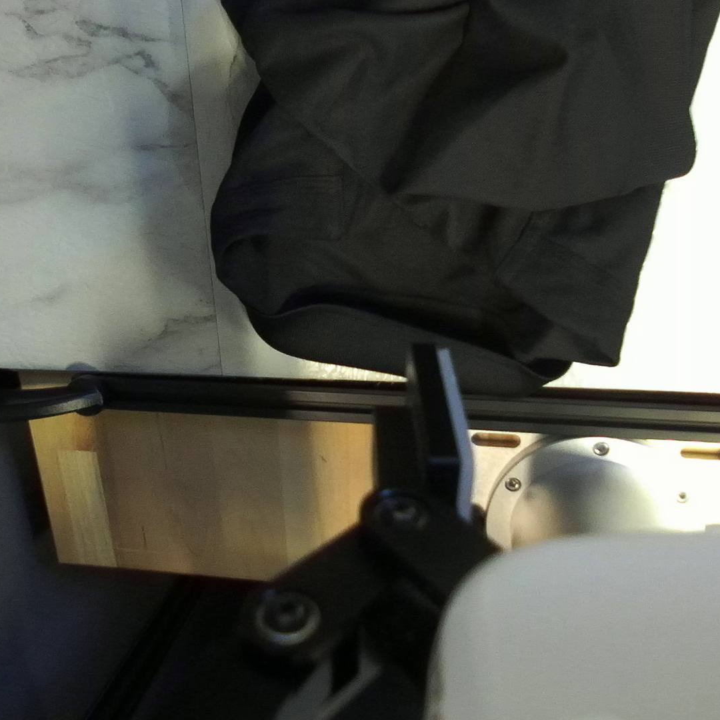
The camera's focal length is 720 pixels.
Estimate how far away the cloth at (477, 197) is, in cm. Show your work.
Real size ≈ 21.4 cm
Endpoints: (217, 197), (659, 197)
Size in pixels = 659 - 217 = 442 px
Distance from the camera = focal length × real size / size in pixels = 720 × 21.4 / 442 = 34.9 cm
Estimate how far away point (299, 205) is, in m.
0.356
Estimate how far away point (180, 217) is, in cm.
41.8
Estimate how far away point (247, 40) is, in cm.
34.4
